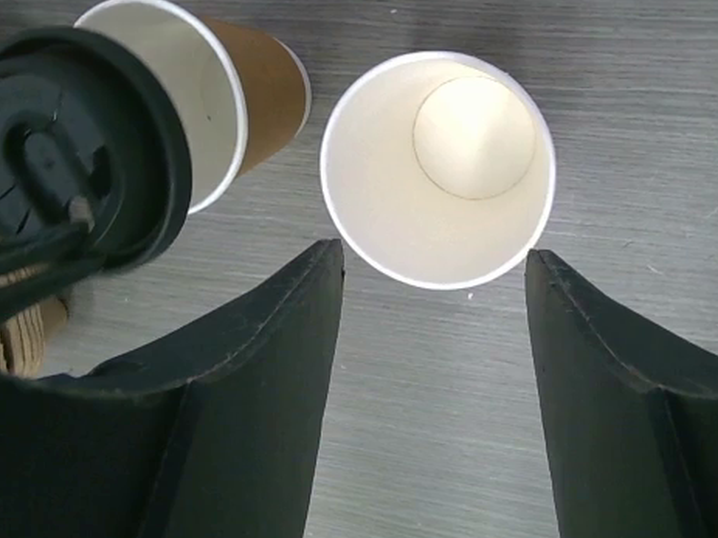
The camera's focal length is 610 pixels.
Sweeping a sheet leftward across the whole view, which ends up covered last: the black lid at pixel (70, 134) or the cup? the black lid
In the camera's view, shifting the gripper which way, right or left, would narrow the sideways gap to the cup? left
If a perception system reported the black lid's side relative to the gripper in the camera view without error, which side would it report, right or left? left
